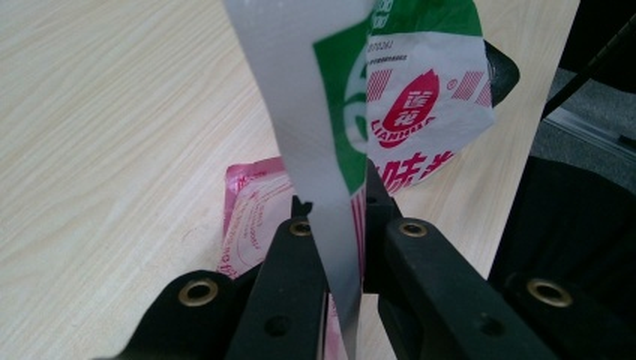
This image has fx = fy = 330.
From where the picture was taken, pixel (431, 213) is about 231 mm away.
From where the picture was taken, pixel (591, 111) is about 1137 mm away.
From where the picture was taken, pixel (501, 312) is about 51 mm away.
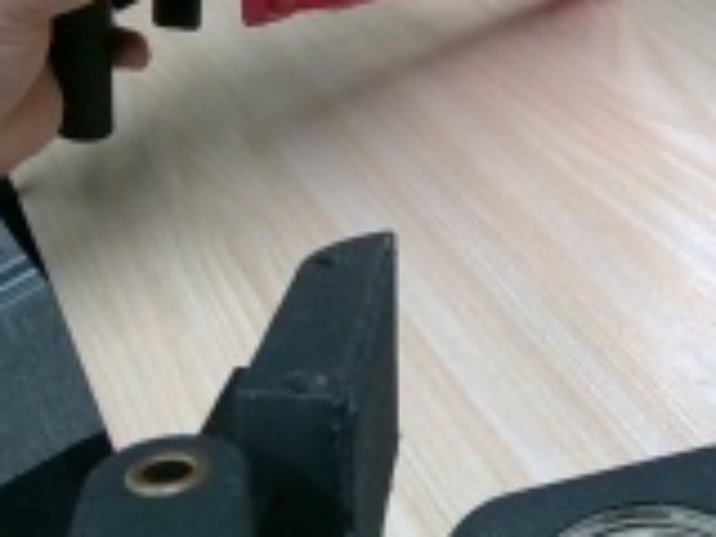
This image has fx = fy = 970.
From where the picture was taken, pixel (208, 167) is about 424 mm away.
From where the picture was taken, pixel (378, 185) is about 383 mm away.
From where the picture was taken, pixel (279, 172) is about 407 mm away.
